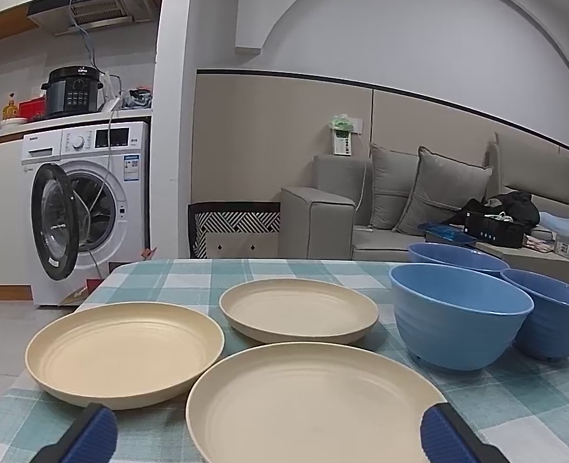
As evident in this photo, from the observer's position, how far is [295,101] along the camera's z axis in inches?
80.87

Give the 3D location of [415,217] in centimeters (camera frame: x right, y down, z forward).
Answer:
(66.2, -8.9, 176.1)

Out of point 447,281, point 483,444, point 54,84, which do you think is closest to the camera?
point 483,444

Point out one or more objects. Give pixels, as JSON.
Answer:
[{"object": "washing machine", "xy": [95, 208]}]

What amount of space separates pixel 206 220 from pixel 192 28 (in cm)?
108.3

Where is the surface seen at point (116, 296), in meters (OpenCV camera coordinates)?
(-0.252, 0.090, 0.499)

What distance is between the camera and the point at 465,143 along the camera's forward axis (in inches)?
87.86

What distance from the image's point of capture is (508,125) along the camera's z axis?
7.412ft

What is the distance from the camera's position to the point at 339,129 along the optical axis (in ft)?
6.69

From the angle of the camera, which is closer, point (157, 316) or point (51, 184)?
point (157, 316)

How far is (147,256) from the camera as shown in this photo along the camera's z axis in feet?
4.43

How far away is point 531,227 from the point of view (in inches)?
61.00

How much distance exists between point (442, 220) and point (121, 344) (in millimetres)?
1692

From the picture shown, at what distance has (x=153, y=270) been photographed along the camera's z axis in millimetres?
646

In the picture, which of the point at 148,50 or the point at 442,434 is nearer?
the point at 442,434

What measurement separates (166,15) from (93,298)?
142.2 centimetres

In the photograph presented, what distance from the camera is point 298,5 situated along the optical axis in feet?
6.53

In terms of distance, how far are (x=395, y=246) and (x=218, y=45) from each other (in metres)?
1.53
